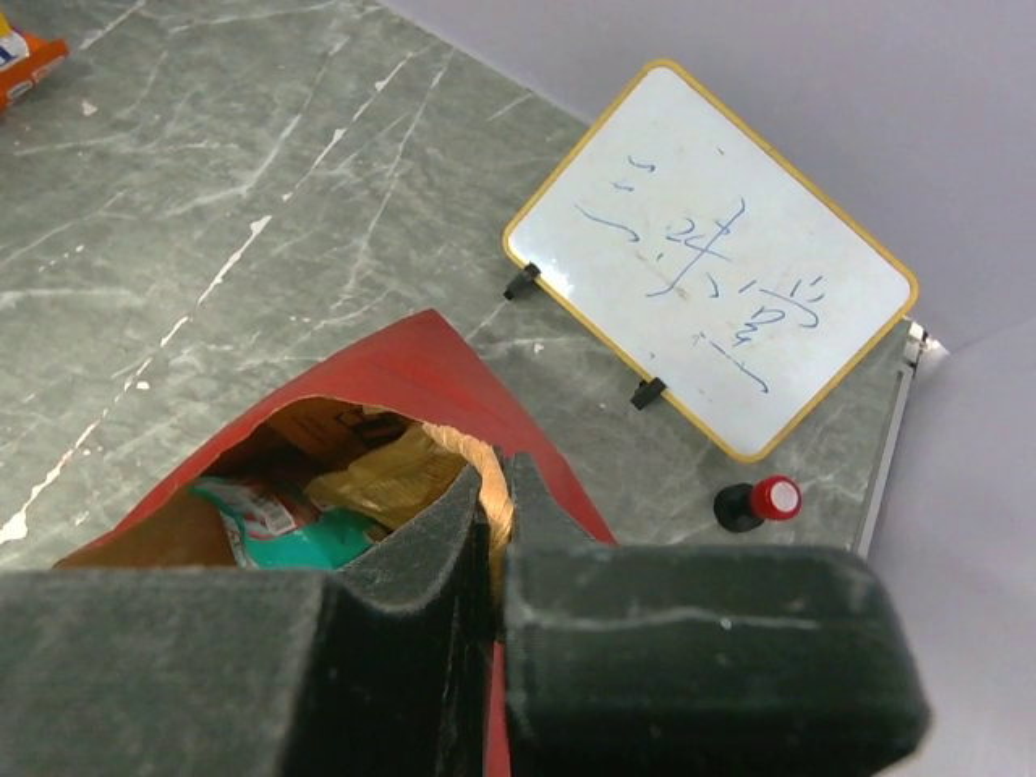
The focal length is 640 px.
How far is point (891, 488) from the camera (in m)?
0.641
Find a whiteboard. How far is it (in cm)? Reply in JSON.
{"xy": [732, 284], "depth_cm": 53.9}
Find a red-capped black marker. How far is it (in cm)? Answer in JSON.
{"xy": [742, 505], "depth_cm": 53.1}
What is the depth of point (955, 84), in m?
0.475
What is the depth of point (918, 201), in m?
0.570
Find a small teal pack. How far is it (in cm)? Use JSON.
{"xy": [279, 530], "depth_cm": 37.5}
